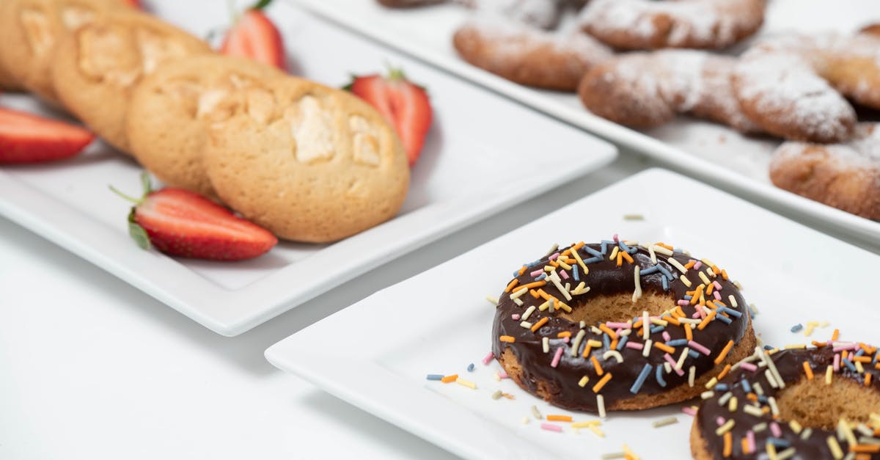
[request] Tell me how wide the sponge cookie seen at <307, 161> is. In cm, please. Leave out the unit.
[reply] 7.0
[request] Work out how long the strawberry slice seen at <193, 226> is. In cm, please. Leave out the unit.
[reply] 5.7
[request] Length of the doughnut hole seen at <619, 307> (cm)? Leave out the unit.
[reply] 3.4
[request] Length of the chocolate glazed doughnut seen at <608, 333> (longest side) (cm)? Leave out the unit.
[reply] 7.3
[request] How far away from the viewer does the chocolate glazed doughnut seen at <608, 333> sit (cm)? Leave out the unit.
[reply] 39.6
